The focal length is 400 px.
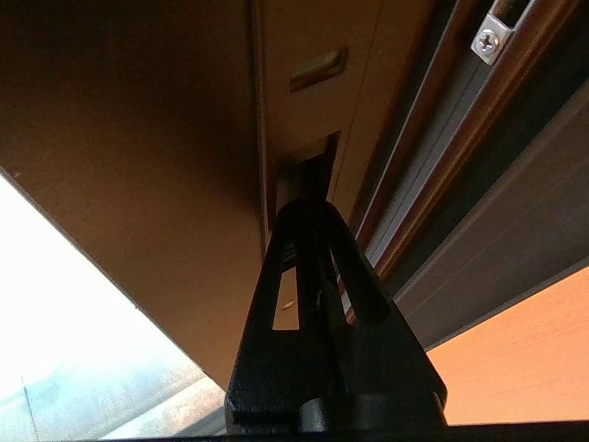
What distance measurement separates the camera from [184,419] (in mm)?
1066

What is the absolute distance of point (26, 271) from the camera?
120.5 cm

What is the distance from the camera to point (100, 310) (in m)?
1.177

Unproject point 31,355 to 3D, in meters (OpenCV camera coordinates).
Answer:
(-0.766, 0.390, 1.094)

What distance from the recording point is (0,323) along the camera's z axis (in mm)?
1121

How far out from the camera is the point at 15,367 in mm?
1074

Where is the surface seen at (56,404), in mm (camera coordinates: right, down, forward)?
(-662, 510, 1045)

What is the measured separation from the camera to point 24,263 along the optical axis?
3.986 feet

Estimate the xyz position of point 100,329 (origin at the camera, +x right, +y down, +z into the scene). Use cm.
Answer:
(-58.6, 32.9, 115.3)

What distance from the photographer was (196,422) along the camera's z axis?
1.063 meters

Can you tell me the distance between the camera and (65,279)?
47.59 inches

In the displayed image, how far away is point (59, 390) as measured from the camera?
106.5 centimetres
